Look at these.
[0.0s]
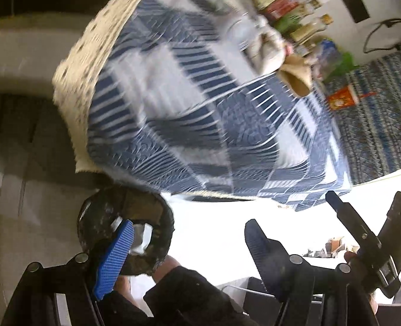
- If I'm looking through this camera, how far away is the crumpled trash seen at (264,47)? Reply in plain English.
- 240 millimetres.
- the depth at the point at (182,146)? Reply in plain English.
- Around 231 millimetres.
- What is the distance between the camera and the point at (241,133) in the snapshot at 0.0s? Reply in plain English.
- It's about 197 millimetres away.
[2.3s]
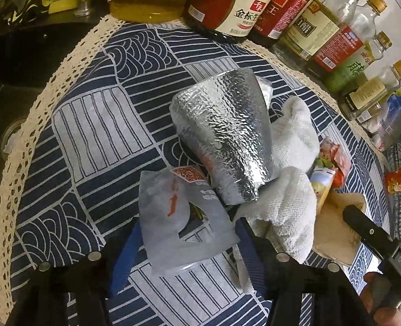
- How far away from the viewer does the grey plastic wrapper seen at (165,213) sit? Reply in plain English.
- 107 millimetres, roughly.
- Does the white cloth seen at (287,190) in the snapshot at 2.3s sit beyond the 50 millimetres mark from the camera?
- yep
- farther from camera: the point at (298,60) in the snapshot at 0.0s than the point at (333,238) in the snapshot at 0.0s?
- nope
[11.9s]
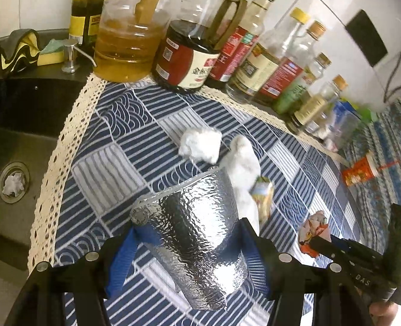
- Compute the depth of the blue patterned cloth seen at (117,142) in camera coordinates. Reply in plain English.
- Approximately 228 millimetres.
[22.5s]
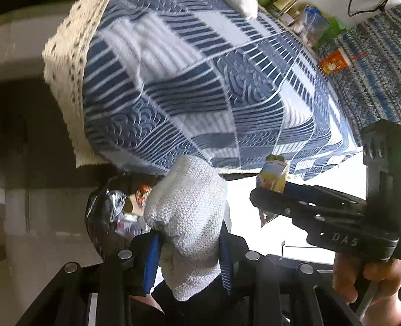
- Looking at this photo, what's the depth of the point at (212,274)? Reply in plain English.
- It's 104 millimetres away.
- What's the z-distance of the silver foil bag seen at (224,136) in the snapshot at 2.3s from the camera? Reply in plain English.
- Around 113 millimetres.
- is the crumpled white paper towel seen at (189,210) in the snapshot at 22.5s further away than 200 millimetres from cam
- nope
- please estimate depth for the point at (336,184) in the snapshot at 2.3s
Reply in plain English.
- About 163 millimetres from the camera.
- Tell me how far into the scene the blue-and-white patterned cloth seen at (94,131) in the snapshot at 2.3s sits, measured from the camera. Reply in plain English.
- Roughly 132 millimetres.
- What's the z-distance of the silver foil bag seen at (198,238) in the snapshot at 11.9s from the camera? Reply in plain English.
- About 91 millimetres from the camera.
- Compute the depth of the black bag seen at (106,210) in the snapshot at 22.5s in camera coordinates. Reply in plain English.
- About 404 millimetres from the camera.
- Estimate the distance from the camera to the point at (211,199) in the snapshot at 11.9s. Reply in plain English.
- Approximately 95 millimetres.
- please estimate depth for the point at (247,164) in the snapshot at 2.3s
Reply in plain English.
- Looks like 114 millimetres.
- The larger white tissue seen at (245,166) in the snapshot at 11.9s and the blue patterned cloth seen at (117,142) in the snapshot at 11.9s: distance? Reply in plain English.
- The distance is about 175 millimetres.
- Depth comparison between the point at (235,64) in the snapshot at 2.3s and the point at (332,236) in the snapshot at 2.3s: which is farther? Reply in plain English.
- I'd go with the point at (235,64) in the snapshot at 2.3s.
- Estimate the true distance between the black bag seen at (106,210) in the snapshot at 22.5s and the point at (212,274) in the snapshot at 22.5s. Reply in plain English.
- The distance is about 388 millimetres.
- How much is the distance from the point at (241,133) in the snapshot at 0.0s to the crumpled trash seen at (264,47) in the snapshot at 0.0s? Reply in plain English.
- Close to 168 millimetres.
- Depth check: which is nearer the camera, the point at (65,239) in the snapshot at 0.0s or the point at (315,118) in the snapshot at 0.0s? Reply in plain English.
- It's the point at (315,118) in the snapshot at 0.0s.
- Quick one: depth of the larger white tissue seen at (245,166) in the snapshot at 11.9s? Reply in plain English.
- 248 millimetres or so.
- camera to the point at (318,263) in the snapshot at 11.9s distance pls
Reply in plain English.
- It's roughly 282 millimetres from the lens.
